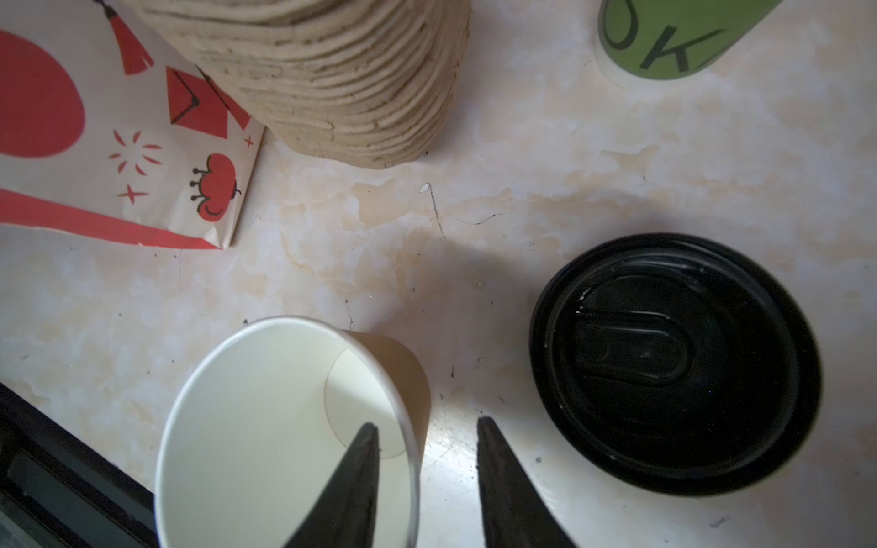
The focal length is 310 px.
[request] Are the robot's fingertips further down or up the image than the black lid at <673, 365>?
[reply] Down
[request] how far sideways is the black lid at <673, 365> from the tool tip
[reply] Right: 0.109 meters
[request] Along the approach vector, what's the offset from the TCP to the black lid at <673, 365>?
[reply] Roughly 0.043 meters
